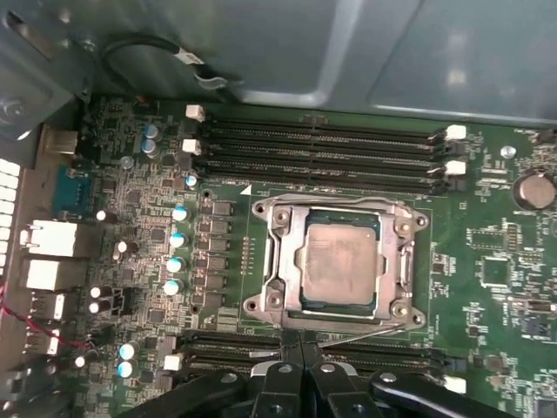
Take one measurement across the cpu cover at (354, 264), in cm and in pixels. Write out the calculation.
Physical size: about 8.3 cm
Edge pixels: (265, 261), (412, 267)
Size in pixels = sqrt((412 - 265)^2 + (267 - 261)^2) = 147 px
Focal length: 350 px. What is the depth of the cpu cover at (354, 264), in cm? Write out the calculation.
Depth = focal length * physical size / size in pixels = 350 * 8.3 / 147 = 19.8 cm
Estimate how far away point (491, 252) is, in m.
0.20
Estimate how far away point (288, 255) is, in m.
0.19
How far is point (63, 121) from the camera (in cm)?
19.0
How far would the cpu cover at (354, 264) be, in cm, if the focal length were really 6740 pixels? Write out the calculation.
Depth = focal length * physical size / size in pixels = 6740 * 8.3 / 147 = 380.6 cm
